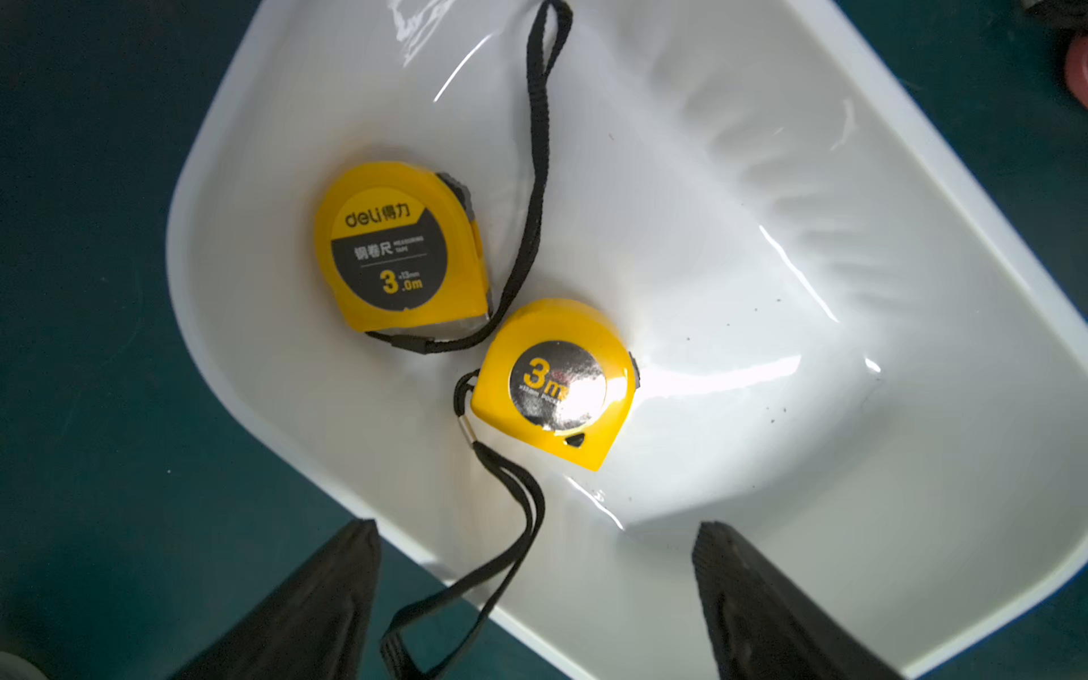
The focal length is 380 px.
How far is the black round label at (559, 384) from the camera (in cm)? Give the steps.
Real span ≈ 3.5 cm
Edge pixels: (512, 400), (603, 371)
Span in the image = sqrt((603 - 512)^2 + (400 - 371)^2) = 96 px
Depth = focal length * real span / span in the image = 380 * 3.5 / 96 = 13.9 cm
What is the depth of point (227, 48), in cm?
14.1
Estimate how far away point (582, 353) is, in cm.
13.6
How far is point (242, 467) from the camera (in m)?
0.19
